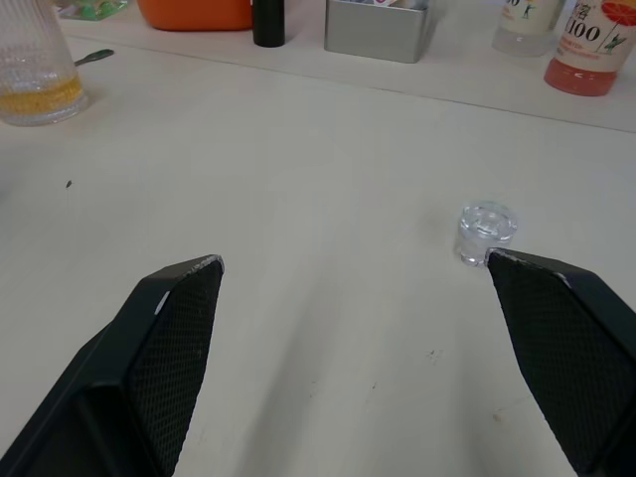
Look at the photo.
Tell me the distance from the camera to pixel (269, 450). -> 14 cm
So which is further, pixel (319, 443) or pixel (525, 63)? -> Pixel (525, 63)
Is pixel (390, 319) out past 30 cm from the camera? (yes/no) -> No
How far back from the lens is pixel (415, 60)? -> 42 cm
